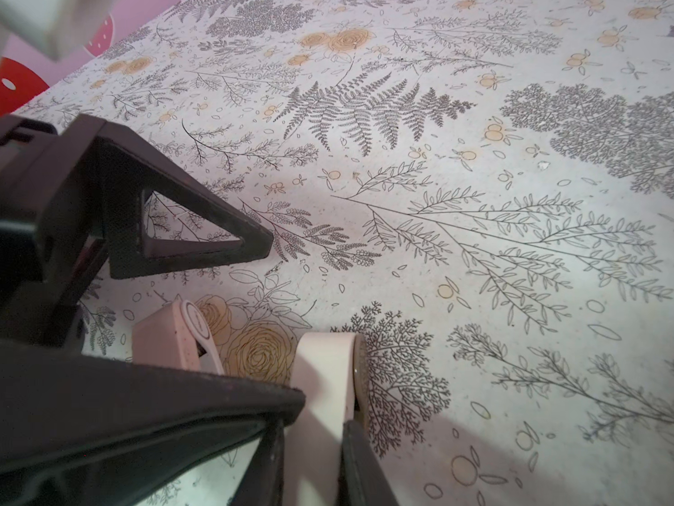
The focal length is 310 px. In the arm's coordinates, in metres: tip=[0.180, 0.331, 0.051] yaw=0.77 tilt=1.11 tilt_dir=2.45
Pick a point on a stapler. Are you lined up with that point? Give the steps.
Stapler: at (324, 372)
Spot straight below the gripper: (311, 441)
Offset right in the picture ~ 0.004 m
Offset up in the picture ~ 0.021 m
Picture right, in the arm's axes = (cos(yaw), sin(yaw)) = (cos(0.77), sin(0.77)) = (0.718, 0.696)
Picture up, in the arm's axes = (-sin(yaw), cos(yaw)) = (-0.696, 0.718)
Move = offset right * picture right + offset up * picture up = 0.004 * (0.718, 0.696) + 0.021 * (-0.696, 0.718) = (-0.012, 0.018) m
New position = tip + move = (0.180, 0.331) + (-0.012, 0.018) = (0.168, 0.349) m
Length of the move = sqrt((-0.012)**2 + 0.018**2) = 0.022 m
Lined up (within 0.02 m)? 0.022 >= 0.02, so no
